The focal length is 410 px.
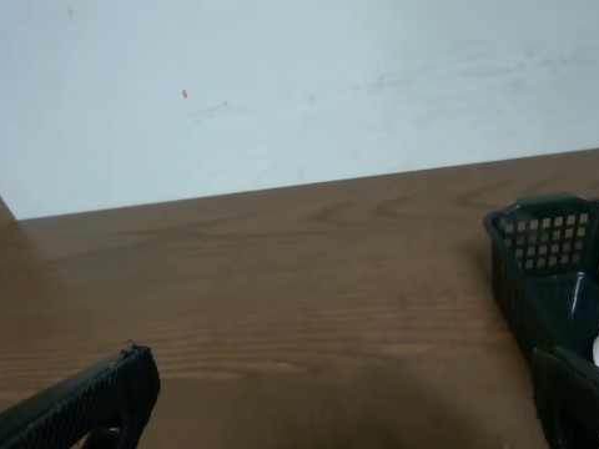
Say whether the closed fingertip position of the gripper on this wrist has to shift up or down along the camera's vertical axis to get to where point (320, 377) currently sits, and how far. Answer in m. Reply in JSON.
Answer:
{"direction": "down", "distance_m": 0.101}

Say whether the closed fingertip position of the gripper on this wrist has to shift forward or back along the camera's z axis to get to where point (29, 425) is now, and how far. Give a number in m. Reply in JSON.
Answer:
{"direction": "back", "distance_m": 0.029}

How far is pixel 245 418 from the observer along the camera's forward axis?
0.340m

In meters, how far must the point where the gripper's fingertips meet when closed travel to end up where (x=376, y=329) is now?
0.307

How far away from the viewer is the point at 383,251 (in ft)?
1.583

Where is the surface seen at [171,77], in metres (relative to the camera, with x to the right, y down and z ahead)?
(-0.174, -0.202, 0.577)

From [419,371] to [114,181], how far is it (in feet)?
1.821

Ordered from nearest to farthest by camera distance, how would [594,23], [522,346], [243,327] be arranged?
[522,346] → [243,327] → [594,23]

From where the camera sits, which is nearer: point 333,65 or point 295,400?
point 295,400

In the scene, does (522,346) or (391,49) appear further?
(391,49)

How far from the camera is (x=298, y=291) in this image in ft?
1.487

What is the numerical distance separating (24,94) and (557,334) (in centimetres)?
70.9

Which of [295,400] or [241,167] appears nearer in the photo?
[295,400]

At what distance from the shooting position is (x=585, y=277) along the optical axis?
0.379 m

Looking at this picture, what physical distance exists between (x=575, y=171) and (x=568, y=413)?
1.943 feet

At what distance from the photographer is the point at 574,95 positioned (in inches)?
21.24

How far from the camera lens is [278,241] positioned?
540mm

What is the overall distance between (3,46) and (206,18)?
27.8 cm

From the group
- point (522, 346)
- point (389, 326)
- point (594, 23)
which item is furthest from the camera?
point (594, 23)

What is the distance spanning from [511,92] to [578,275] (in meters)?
0.288

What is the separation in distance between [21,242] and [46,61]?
27.5 centimetres

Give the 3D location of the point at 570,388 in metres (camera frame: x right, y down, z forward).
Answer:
(0.054, 0.033, 0.075)

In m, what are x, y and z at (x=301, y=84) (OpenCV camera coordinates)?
(0.004, -0.194, 0.564)

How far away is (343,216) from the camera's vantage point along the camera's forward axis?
1.835ft

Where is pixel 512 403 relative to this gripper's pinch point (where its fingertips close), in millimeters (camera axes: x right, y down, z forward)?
(158, 107, 205)

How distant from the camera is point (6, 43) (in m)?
0.572

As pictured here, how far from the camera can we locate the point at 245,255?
52.8 centimetres
